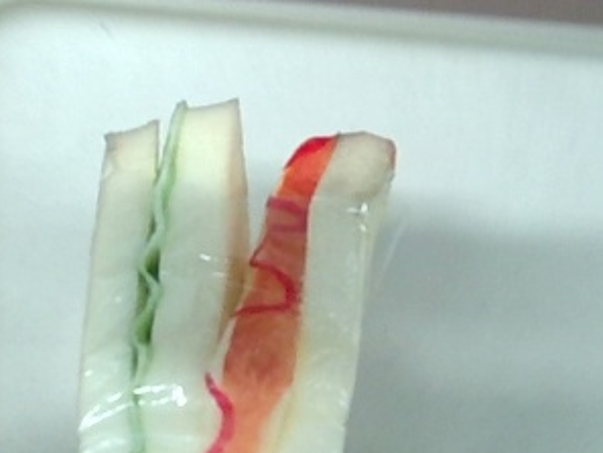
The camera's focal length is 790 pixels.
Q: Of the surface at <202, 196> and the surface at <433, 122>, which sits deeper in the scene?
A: The surface at <433, 122>.
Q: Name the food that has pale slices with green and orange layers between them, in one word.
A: Sandwich
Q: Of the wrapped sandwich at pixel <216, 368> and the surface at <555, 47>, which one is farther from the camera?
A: The surface at <555, 47>.
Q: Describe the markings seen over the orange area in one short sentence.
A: There are thin, wavy pinkish-red squiggles over it.
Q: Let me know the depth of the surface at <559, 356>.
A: 27.2 cm.
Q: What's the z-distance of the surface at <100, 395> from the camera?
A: 12.8 cm.
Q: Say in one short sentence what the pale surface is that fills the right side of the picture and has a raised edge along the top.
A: It looks like the inside of a white tray or shallow bin.
